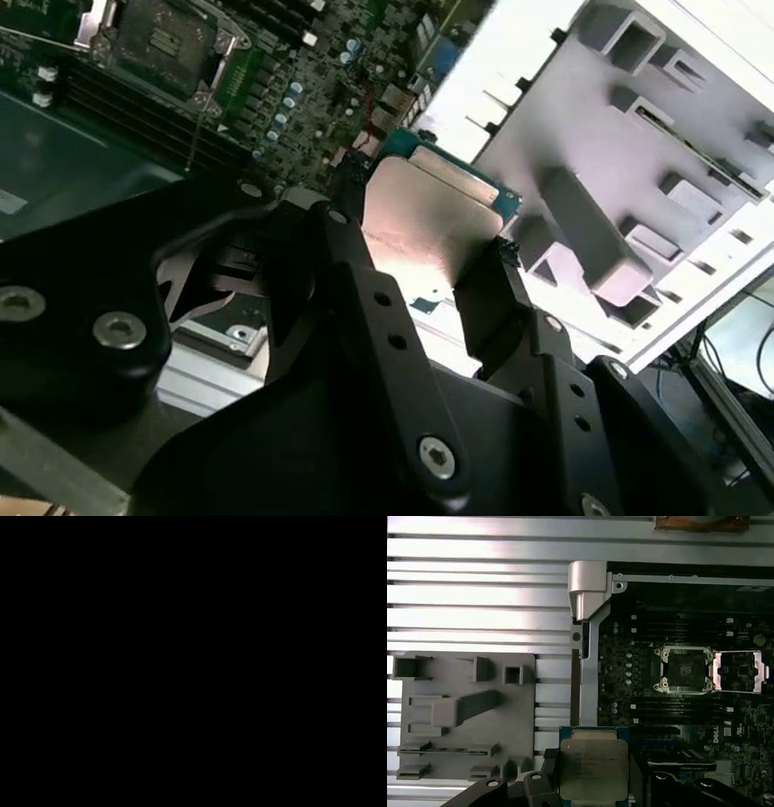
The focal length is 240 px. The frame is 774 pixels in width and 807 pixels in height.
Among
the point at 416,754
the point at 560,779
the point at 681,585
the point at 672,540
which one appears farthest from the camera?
the point at 672,540

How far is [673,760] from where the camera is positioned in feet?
1.02

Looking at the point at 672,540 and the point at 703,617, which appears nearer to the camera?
the point at 703,617

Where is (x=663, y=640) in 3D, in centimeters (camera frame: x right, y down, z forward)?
(13.4, -3.8, 37.7)

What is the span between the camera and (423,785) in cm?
39.4

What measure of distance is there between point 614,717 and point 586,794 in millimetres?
233

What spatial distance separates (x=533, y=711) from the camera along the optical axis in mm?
393

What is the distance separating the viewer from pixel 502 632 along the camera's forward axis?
0.40 metres

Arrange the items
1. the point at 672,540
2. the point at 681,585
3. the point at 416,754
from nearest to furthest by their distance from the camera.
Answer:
the point at 681,585
the point at 416,754
the point at 672,540

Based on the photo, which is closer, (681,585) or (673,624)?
(681,585)

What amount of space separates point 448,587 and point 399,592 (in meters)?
0.09

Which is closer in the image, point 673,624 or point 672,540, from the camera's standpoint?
point 673,624

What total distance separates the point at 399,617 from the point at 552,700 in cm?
29.7

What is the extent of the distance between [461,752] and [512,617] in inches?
9.00

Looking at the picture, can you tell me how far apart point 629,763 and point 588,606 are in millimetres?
147

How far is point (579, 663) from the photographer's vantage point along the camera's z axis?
379mm

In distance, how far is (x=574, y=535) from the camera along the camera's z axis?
40.6 cm

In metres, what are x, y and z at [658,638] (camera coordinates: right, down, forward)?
(0.124, -0.040, 0.377)

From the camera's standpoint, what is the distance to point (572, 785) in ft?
0.49

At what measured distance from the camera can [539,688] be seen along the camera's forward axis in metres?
0.40

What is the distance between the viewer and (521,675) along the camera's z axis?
0.35 metres

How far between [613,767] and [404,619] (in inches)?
16.95

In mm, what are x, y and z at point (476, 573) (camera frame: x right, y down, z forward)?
(-175, -153, 406)
